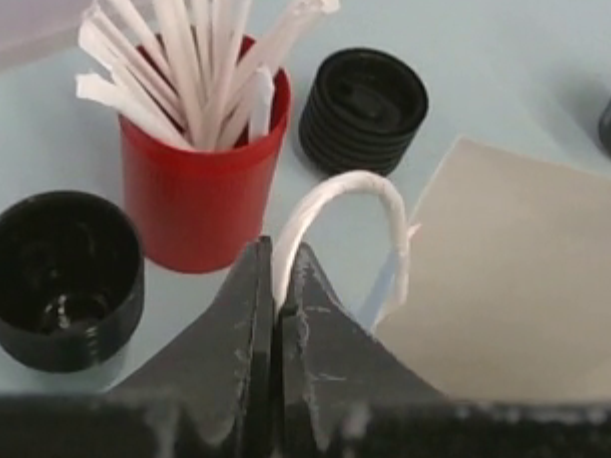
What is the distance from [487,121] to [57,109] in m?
0.373

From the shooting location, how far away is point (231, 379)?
0.275 feet

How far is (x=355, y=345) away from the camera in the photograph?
0.095 meters

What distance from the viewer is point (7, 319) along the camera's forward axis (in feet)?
1.489

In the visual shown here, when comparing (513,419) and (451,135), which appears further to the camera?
(451,135)

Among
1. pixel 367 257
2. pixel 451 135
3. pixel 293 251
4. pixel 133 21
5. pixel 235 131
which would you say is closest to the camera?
pixel 293 251

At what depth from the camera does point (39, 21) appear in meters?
0.654

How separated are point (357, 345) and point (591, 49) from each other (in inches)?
29.79

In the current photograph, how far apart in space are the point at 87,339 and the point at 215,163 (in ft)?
0.407

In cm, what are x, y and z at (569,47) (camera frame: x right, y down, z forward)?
(26.2, -18.1, 76.8)

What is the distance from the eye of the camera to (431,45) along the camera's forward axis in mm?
735

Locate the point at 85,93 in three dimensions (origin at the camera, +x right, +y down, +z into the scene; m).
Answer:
(-0.114, -0.070, 0.396)

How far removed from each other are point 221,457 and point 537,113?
71.4cm

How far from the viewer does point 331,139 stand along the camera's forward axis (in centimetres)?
60.0

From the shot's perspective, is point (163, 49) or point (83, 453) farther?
point (163, 49)

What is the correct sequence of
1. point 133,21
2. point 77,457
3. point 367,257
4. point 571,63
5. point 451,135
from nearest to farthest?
point 77,457 → point 133,21 → point 367,257 → point 451,135 → point 571,63

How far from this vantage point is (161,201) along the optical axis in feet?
1.656

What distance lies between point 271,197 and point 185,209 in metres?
0.129

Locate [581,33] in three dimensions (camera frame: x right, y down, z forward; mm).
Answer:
(279, -198, 782)

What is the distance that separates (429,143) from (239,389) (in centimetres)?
61.2

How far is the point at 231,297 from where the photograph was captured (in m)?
0.113

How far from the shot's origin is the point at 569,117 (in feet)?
2.365

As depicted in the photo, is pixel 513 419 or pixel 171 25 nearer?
pixel 513 419
